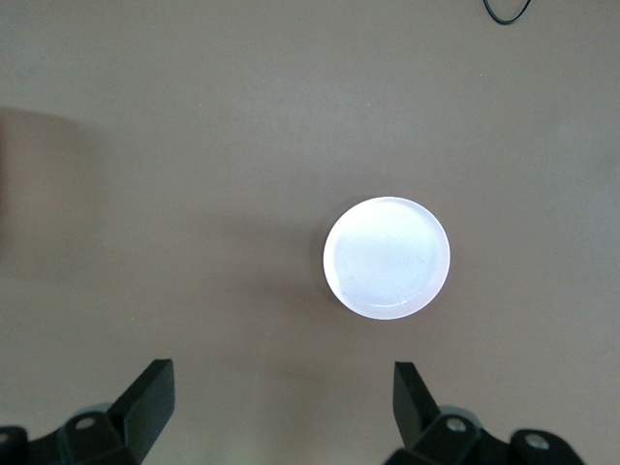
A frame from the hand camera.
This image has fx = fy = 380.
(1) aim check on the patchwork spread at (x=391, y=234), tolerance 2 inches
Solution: no patchwork spread visible
